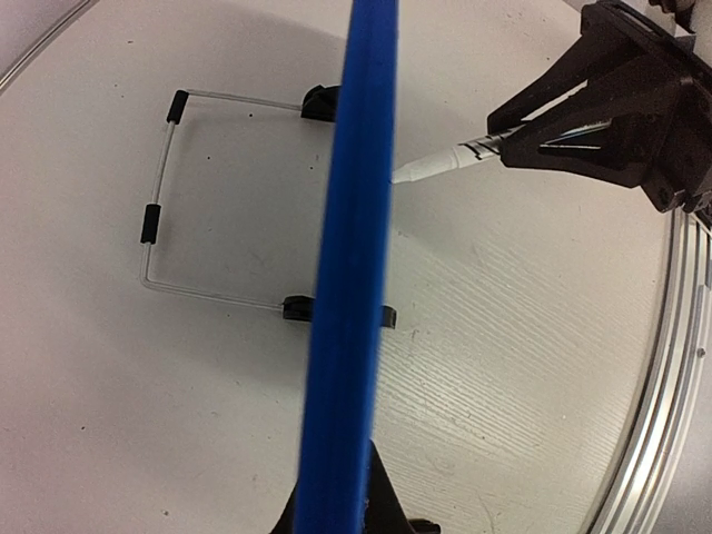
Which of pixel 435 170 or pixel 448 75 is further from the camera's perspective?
pixel 448 75

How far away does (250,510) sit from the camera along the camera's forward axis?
0.208m

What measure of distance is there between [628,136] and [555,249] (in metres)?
0.176

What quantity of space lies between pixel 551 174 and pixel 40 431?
1.575ft

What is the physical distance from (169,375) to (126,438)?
0.188 ft

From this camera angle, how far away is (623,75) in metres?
0.110

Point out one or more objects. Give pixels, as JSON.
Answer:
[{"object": "wire stand", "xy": [156, 211]}]

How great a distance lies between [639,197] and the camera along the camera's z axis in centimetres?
33.8

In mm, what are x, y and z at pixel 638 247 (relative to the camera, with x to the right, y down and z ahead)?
(307, -13, 318)

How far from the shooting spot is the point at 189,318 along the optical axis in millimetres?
235

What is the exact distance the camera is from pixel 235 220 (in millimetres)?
257

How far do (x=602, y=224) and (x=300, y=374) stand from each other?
312 millimetres

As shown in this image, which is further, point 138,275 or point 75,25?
point 75,25

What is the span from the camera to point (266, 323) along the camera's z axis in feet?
0.796

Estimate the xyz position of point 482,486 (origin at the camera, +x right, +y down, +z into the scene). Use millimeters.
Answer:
(101, 168, 234)

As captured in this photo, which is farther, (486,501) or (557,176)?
(557,176)

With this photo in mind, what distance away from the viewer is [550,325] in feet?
0.907

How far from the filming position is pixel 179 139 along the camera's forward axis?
266 millimetres
